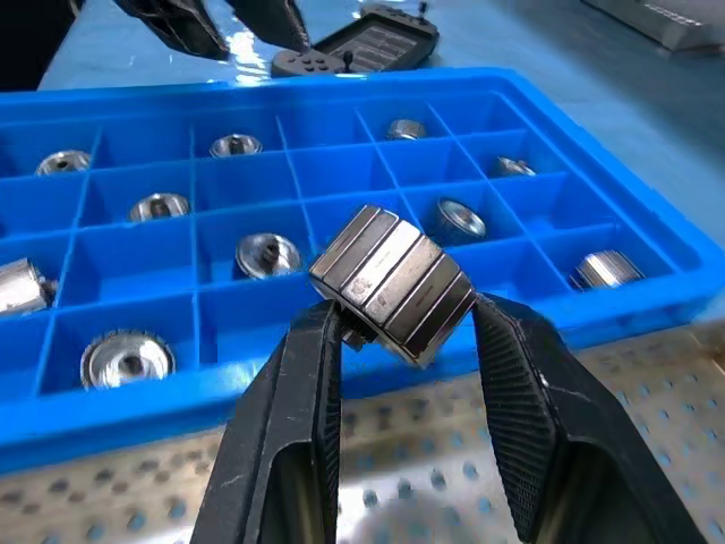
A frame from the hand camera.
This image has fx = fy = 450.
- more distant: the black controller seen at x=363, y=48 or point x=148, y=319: the black controller seen at x=363, y=48
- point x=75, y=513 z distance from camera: 153 millimetres
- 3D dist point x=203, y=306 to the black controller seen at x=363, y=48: 323 millimetres
